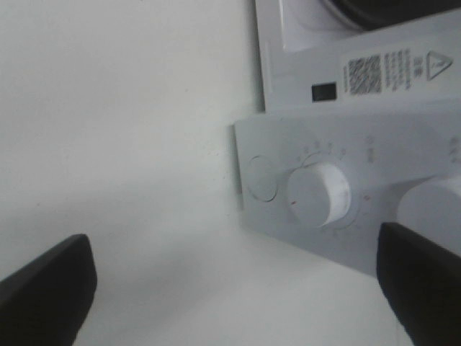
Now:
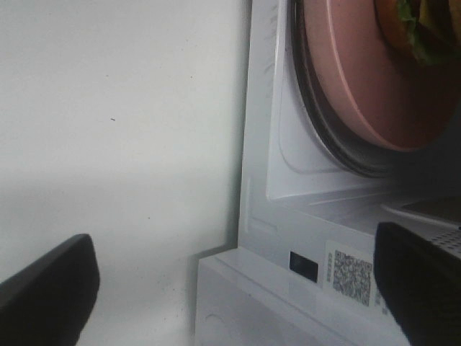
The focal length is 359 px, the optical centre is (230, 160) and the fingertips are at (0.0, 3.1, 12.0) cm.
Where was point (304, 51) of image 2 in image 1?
out of view
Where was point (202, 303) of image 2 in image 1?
[244, 154]
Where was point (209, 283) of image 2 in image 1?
[248, 131]
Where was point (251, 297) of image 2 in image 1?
[283, 119]
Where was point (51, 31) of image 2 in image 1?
out of view
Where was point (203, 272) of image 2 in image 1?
[240, 125]
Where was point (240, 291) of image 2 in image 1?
[273, 121]
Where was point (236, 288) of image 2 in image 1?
[270, 120]
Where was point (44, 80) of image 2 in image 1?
out of view
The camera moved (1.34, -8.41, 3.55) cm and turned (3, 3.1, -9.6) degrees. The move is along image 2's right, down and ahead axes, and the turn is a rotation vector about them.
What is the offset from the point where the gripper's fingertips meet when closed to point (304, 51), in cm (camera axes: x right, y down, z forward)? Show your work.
Match in image 1: out of view, so can't triangulate
Depth ≈ 24.1 cm
Right of the camera = (x - centre x) × depth / focal length = (304 - 230) × 24.1 / 359 = 5.0 cm
Down from the camera = (y - centre y) × depth / focal length = (51 - 160) × 24.1 / 359 = -7.3 cm
From the fingertips = (right, down, depth) - fingertips = (5.0, -7.3, 24.1) - (0.0, 3.1, 12.0) = (5.0, -10.4, 12.1) cm
Between the fingers? no
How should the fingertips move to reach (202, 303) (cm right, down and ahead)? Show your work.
Match in image 1: (244, 154)
Lens distortion: small
Without the rotation = (244, 154) rotated by (-3, -3.1, 9.6) degrees = (224, 174)
Disparity in y = 174 - 303 = -129 px
Pixels from centre = 174 - 160 = 14 px
Depth = (focal length × move down - pixels from centre × move ahead) / disparity = (359 × (-8.41) - 14 × 3.55) / (-129) = (-3019.19 - 49.7) / (-129) = -3068.89 / (-129) = 23.8 cm
Right of the camera = (x - centre x) × depth / focal length = (202 - 230) × 23.8 / 359 = -1.9 cm
Down from the camera = (y - centre y) × depth / focal length = (303 - 160) × 23.8 / 359 = 9.5 cm
From the fingertips = (right, down, depth) - fingertips = (-1.9, 9.5, 23.8) - (0.0, 3.1, 12.0) = (-1.9, 6.4, 11.8) cm
Between the fingers? no
